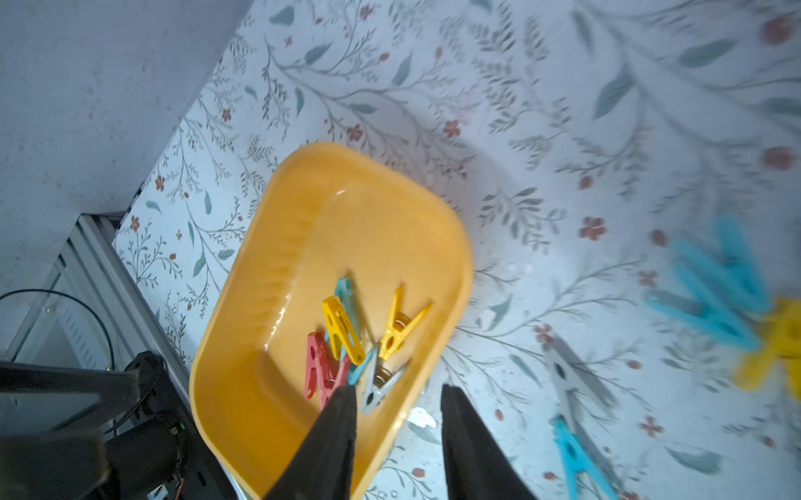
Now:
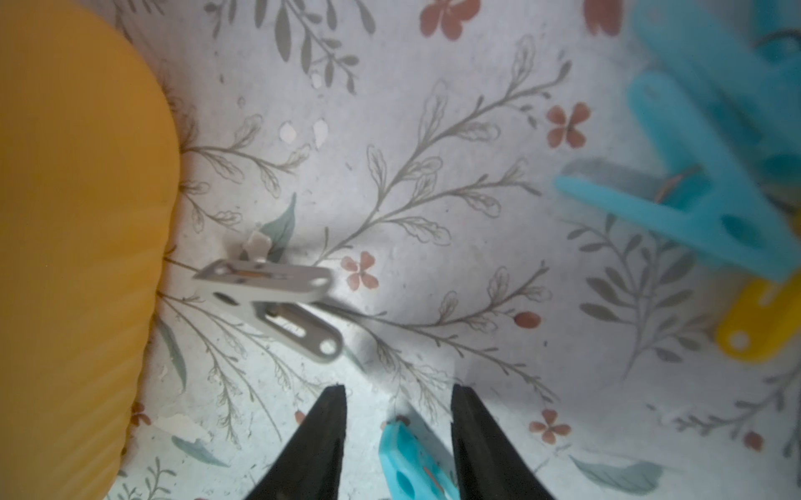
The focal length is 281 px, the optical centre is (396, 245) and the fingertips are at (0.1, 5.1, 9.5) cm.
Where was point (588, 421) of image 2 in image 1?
[674, 424]
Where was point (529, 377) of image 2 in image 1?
[637, 396]
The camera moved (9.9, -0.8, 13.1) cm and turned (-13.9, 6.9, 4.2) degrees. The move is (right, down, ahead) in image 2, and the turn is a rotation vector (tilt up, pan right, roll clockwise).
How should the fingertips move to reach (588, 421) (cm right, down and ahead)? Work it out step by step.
Same point in image 1: (674, 424)
Lens distortion: small, but non-square pixels can throw off triangulation
Estimated depth: about 9.6 cm
Right of the camera: about 6.6 cm
Down from the camera: about 5.6 cm
Offset = (right, down, depth) - fingertips = (6.6, 5.6, 9.6) - (0.1, 5.1, 9.5) = (6.5, 0.5, 0.1) cm
If I closed now, would that point be between the fingertips? no
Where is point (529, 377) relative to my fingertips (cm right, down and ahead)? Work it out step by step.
Same point in image 1: (637, 396)
Lens distortion: small, but non-square pixels can throw off triangulation
Estimated depth: about 9.7 cm
Right of the camera: about 4.6 cm
Down from the camera: about 4.3 cm
Offset = (right, down, depth) - fingertips = (4.6, 4.3, 9.7) - (0.1, 5.1, 9.5) = (4.5, -0.8, 0.2) cm
If I closed now, would that point be between the fingertips? maybe
